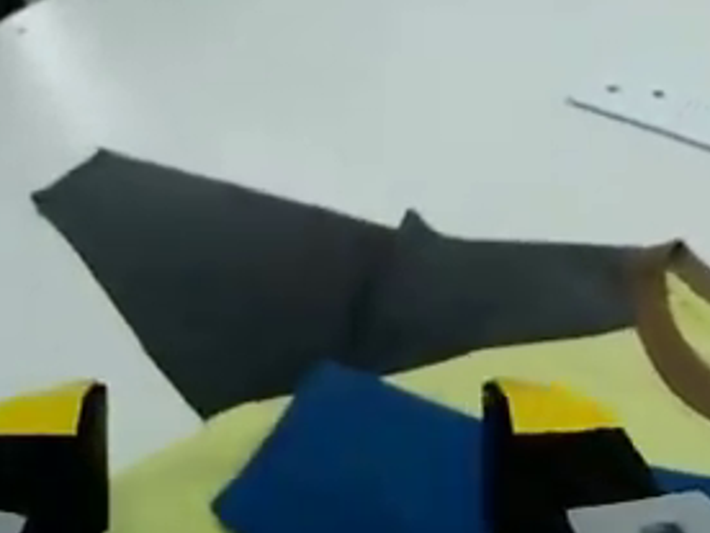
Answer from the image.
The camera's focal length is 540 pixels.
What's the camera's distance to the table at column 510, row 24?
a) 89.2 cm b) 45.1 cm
b

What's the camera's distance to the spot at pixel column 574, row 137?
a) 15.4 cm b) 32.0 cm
b

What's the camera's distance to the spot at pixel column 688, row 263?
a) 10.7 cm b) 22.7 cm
b

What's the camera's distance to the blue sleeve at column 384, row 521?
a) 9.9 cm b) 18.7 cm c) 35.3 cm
b

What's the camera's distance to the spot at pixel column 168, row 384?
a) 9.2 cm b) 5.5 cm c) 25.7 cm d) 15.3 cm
c

